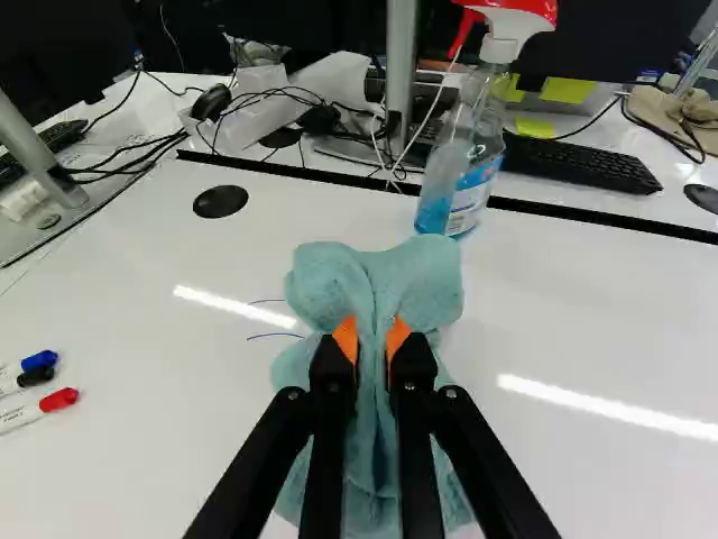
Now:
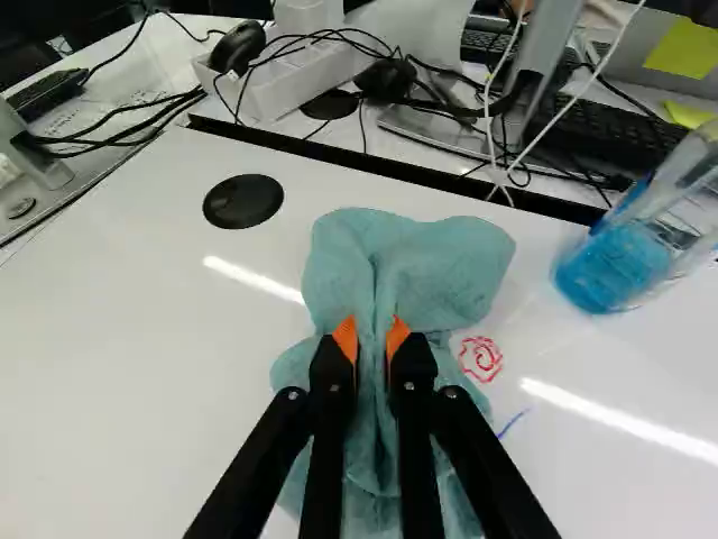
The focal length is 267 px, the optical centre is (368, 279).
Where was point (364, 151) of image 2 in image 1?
[302, 166]
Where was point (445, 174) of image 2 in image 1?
[357, 177]
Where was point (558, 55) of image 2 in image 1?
[406, 100]
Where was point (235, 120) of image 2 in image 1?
[212, 152]
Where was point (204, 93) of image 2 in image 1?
[187, 135]
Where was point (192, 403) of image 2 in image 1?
[195, 307]
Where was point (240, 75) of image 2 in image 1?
[214, 121]
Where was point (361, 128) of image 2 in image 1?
[300, 152]
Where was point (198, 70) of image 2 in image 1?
[182, 119]
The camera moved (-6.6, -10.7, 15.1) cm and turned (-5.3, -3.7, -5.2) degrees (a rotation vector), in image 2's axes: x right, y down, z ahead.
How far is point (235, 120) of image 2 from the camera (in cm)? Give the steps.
Match in image 1: (212, 152)
Lens distortion: small
Without the rotation = (212, 152) rotated by (5.3, 3.7, 5.2) degrees = (240, 112)
Shift in y = 112 − 120 = -8 px, too small to triangulate
Depth by eye ≈ 38.4 cm
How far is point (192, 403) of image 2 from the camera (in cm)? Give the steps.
Match in image 1: (195, 307)
Lens distortion: small
Without the rotation = (195, 307) rotated by (5.3, 3.7, 5.2) degrees = (218, 267)
Shift in y = 267 − 403 = -136 px
Pixels from centre = 267 − 279 = -12 px
Depth = (focal length × move down − pixels from centre × move ahead) ÷ shift = (267 × (-10.7) − (-12) × 15.1) ÷ (-136) = (-2856.9 − (-181.2)) ÷ (-136) = -2675.7 ÷ (-136) = 19.7 cm
